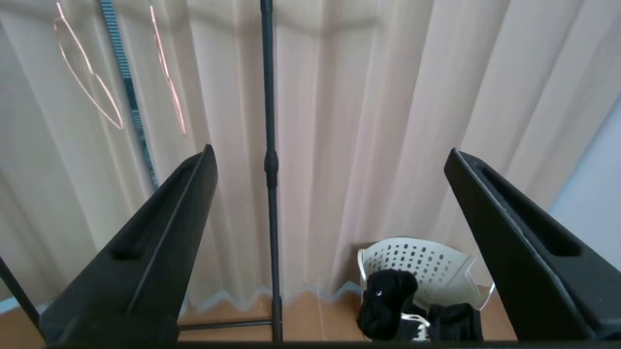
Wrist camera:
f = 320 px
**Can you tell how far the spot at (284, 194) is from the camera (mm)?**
1030

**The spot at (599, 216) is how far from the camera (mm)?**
997

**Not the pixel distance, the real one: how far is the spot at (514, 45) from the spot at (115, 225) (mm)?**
1318

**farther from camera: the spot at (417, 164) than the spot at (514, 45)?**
Yes.

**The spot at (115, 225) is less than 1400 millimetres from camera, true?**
Yes.

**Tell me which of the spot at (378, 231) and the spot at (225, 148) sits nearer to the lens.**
spot at (225, 148)

